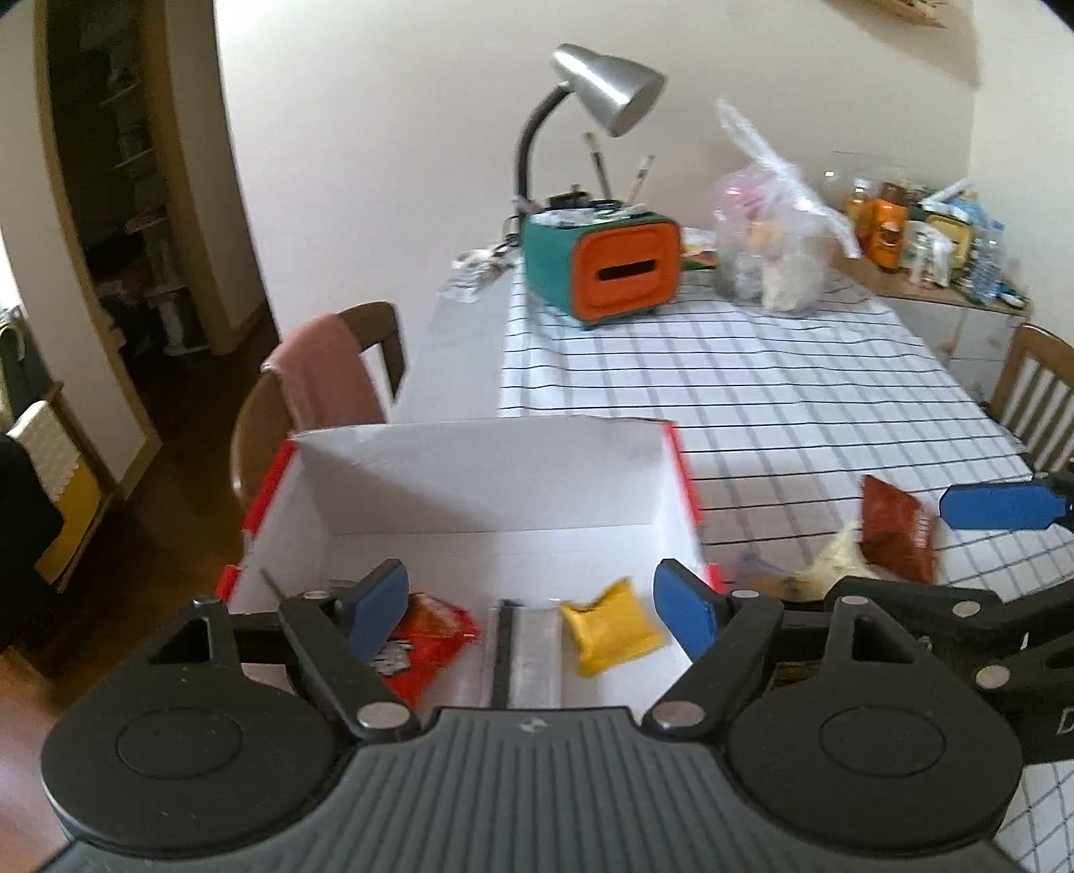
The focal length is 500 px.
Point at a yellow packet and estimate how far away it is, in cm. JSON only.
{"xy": [613, 632], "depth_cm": 31.5}
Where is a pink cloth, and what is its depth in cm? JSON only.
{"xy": [326, 383], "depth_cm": 66.2}
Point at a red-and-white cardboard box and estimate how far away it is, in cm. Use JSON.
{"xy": [531, 510], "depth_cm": 39.7}
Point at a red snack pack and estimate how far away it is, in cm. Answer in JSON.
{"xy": [897, 526], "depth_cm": 33.1}
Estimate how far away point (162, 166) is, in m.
1.693
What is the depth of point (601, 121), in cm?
65.4
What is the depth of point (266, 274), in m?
1.040
